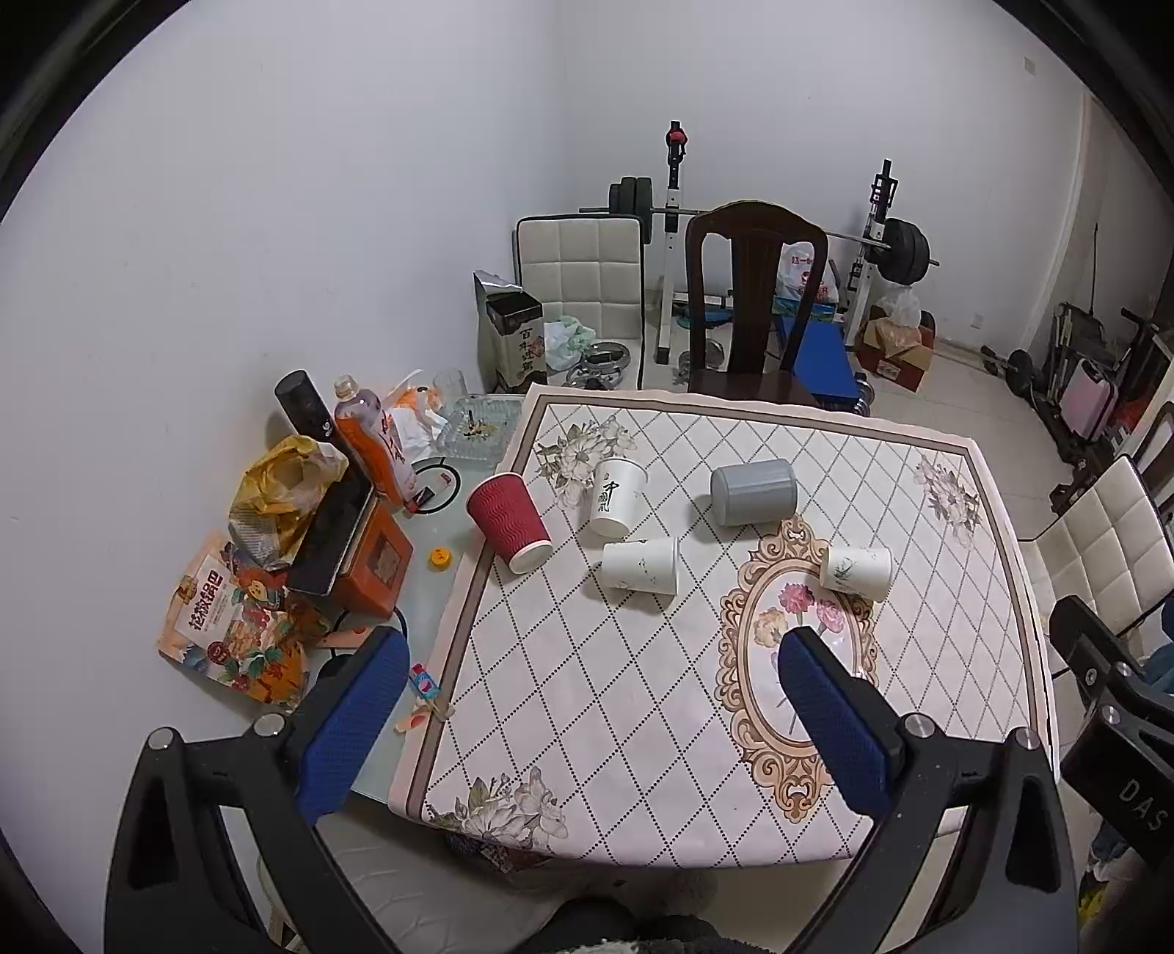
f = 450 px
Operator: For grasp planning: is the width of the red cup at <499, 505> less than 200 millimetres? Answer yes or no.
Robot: Yes.
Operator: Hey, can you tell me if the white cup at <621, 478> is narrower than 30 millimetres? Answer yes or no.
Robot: No.
